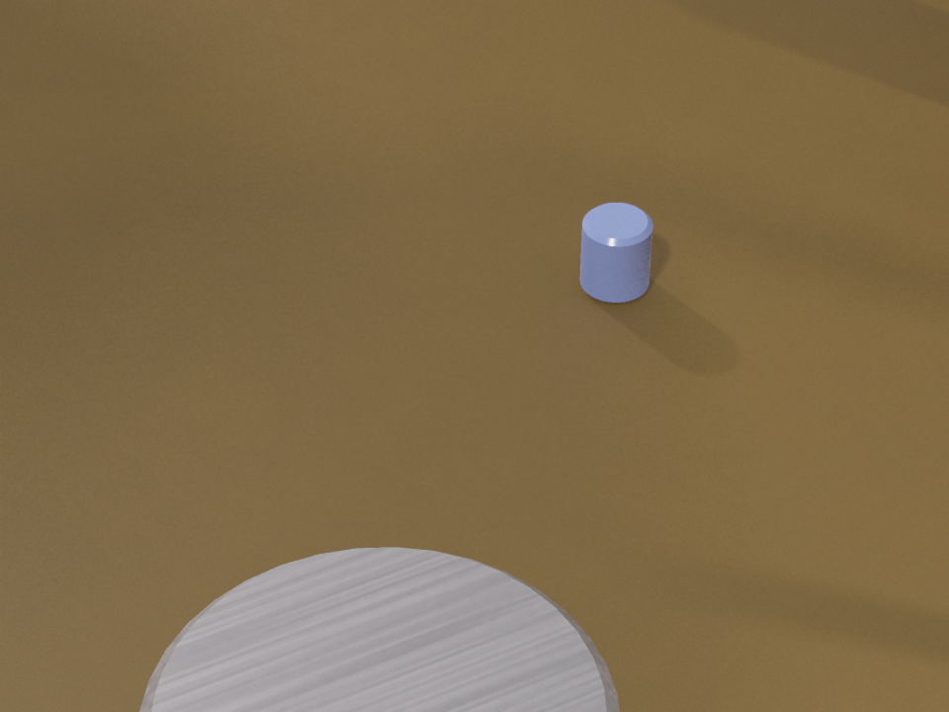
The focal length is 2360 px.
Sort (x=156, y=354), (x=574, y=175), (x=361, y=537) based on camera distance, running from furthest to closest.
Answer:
(x=574, y=175)
(x=156, y=354)
(x=361, y=537)

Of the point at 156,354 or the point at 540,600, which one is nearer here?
the point at 540,600

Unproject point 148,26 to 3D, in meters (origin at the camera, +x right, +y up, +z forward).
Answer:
(-0.099, 0.100, 0.718)

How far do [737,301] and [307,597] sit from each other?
0.983 ft

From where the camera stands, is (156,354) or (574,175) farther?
(574,175)

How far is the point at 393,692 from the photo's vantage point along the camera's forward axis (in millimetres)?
325

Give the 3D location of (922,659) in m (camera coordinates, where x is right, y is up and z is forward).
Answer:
(0.099, -0.067, 0.524)

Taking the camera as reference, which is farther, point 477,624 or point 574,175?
point 574,175

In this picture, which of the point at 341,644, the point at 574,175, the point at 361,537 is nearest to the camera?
the point at 341,644

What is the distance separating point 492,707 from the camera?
1.059ft

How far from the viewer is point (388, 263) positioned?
0.630m

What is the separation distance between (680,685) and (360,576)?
0.191 meters

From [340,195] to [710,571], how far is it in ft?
0.559

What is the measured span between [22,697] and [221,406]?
10.1 centimetres

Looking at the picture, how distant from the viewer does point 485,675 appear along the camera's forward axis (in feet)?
1.073

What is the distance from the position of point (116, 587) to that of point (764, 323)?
0.601 feet

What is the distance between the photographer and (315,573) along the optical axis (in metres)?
0.342

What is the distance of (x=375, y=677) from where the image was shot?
1.072 ft

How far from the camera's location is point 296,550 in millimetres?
549

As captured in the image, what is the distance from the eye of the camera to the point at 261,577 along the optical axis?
0.341 m

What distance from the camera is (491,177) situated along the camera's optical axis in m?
0.660

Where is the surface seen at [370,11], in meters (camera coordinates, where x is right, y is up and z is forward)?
(-0.032, 0.106, 0.725)
